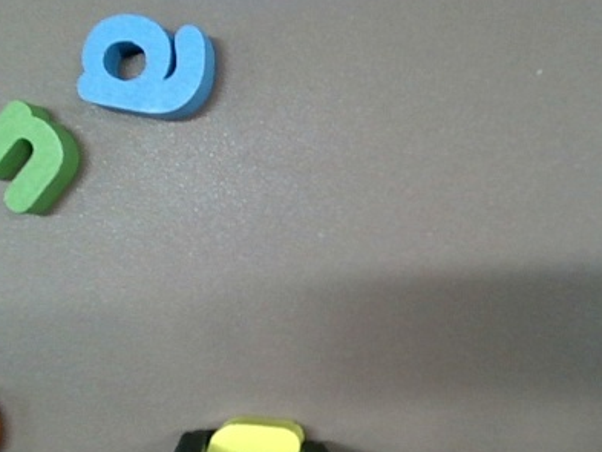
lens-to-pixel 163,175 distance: 159 millimetres
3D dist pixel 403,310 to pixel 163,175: 72 millimetres
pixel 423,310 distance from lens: 148 millimetres
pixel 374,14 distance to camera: 151 millimetres
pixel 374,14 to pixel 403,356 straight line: 86 millimetres
